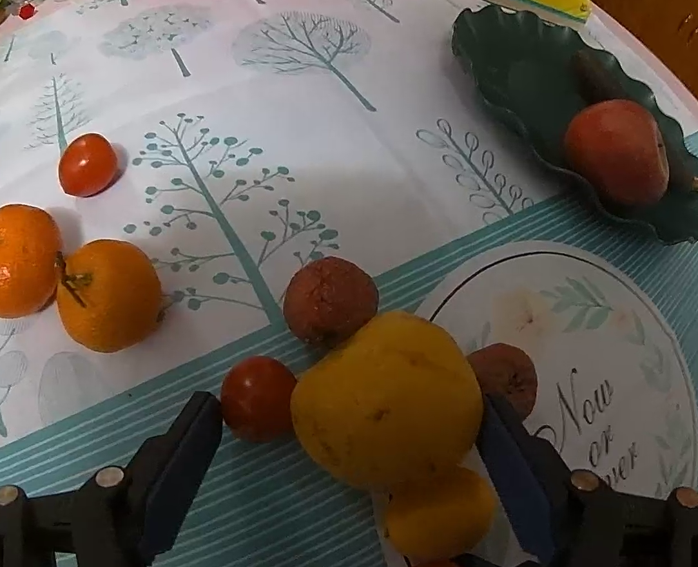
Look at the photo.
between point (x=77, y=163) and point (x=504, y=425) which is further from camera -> point (x=77, y=163)
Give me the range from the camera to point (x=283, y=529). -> about 116 mm
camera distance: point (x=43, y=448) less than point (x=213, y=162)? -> yes
